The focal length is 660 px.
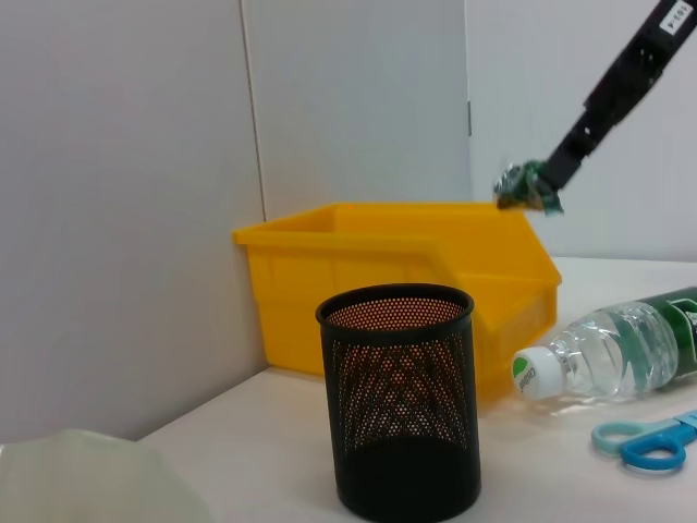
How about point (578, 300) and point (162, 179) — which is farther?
point (578, 300)

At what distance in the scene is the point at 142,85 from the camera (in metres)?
0.447

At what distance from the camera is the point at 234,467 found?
402 millimetres

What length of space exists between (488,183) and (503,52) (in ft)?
0.535

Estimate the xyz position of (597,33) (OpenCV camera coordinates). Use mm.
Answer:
(293, -263, 765)

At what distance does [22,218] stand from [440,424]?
0.261 metres

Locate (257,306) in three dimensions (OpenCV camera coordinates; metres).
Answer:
(-0.068, 0.036, 0.543)

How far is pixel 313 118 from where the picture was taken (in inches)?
23.62

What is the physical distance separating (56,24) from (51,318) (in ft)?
0.573

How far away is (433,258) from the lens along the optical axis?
430 millimetres

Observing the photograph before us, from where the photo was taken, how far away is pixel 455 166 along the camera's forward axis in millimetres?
847

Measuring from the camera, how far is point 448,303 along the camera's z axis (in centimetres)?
36.0

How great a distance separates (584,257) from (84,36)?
64.2cm

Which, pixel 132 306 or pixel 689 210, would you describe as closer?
pixel 132 306

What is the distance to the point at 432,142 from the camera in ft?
2.599

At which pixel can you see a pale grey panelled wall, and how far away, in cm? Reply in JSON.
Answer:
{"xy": [349, 98], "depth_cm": 64.4}

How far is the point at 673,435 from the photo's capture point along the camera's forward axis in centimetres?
37.9

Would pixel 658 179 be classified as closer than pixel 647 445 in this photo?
No
